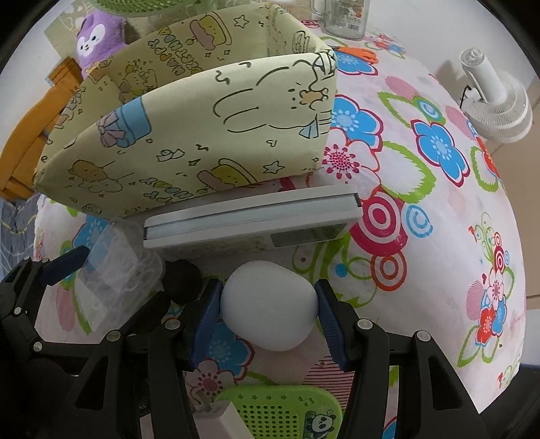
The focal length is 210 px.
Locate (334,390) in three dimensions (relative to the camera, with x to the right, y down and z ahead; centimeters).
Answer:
(4.5, 10.9, 10.7)

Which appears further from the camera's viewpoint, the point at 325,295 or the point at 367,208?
the point at 367,208

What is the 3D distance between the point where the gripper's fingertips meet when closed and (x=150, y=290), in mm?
89

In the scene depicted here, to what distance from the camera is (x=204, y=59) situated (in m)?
0.149

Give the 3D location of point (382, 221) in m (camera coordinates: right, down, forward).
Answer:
(0.083, -0.007, 0.136)

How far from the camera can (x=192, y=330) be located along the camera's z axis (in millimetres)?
72

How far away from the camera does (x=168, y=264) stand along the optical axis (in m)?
0.139

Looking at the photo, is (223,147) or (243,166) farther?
(243,166)

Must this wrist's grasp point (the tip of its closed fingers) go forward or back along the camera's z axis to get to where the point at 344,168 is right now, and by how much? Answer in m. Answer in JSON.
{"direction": "forward", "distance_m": 0.021}

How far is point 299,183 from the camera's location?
0.491ft

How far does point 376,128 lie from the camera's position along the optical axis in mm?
159

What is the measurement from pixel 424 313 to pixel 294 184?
0.463 feet

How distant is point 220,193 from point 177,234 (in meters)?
0.058

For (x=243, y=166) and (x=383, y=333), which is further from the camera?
(x=243, y=166)

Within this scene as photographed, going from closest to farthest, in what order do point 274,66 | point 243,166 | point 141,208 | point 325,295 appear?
1. point 274,66
2. point 325,295
3. point 243,166
4. point 141,208

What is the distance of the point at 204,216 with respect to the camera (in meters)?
0.104

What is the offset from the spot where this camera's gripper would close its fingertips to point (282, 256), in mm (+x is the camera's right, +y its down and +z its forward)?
(8, -20, 8)

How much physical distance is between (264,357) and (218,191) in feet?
0.405

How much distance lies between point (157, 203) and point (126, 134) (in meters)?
0.079

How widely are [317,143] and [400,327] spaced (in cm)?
13.5

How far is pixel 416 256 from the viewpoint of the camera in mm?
126

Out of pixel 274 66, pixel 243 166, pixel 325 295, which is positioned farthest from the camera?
pixel 243 166

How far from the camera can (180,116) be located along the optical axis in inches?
2.87

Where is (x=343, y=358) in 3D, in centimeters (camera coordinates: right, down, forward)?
(2.8, 4.7, 6.3)

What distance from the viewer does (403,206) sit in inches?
5.38

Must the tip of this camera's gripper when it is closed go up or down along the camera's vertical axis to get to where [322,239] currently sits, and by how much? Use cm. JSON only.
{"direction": "up", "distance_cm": 3.1}

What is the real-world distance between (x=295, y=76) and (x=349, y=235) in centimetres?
10.6
